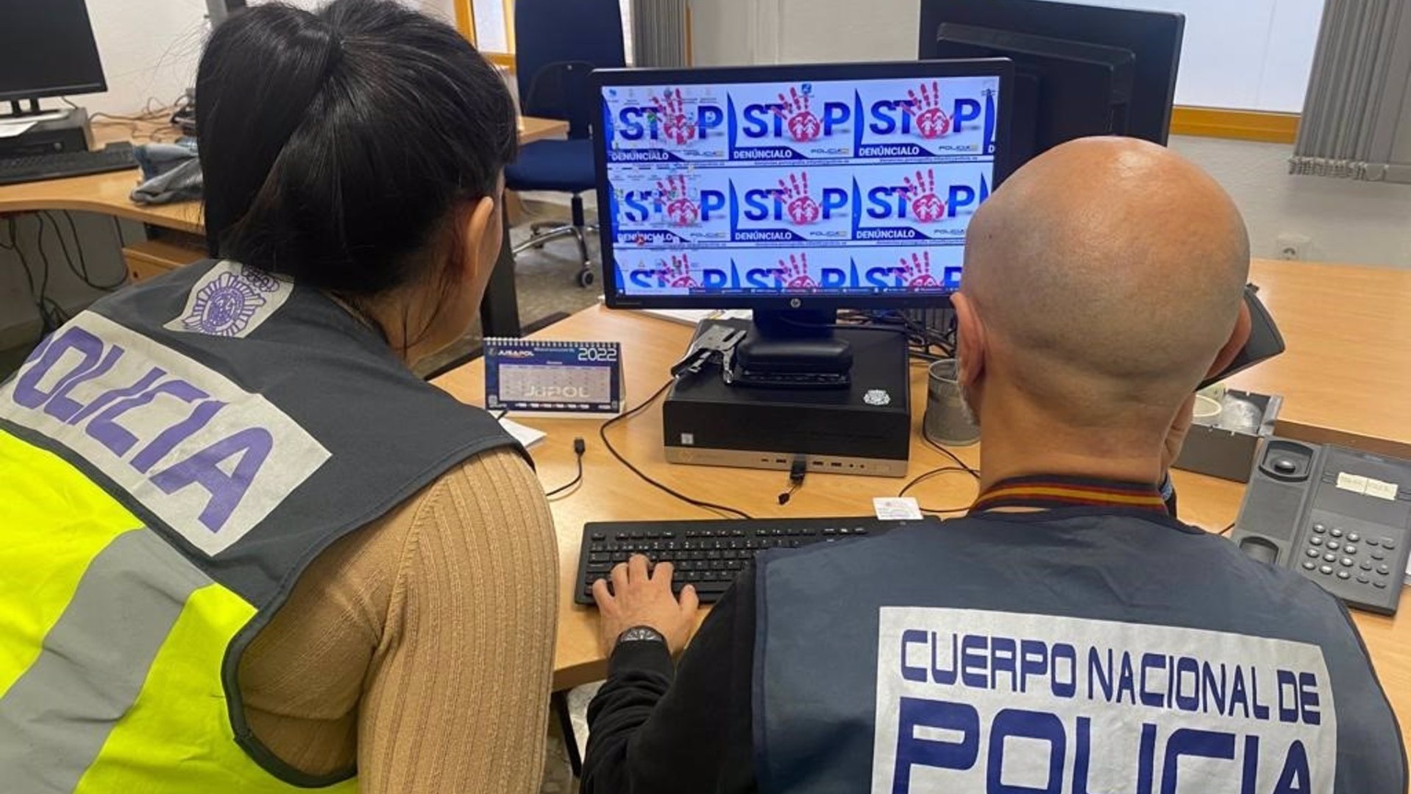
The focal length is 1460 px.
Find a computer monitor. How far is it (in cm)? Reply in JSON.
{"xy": [796, 183], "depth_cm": 158.9}
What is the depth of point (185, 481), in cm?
107.3
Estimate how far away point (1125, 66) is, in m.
1.680
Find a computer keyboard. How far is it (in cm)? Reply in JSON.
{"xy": [709, 546], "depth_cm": 147.7}
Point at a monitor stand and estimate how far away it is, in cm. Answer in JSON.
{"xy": [792, 351], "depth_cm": 163.1}
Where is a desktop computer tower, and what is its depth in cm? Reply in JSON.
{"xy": [800, 416], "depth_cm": 159.4}
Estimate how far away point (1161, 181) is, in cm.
108.3
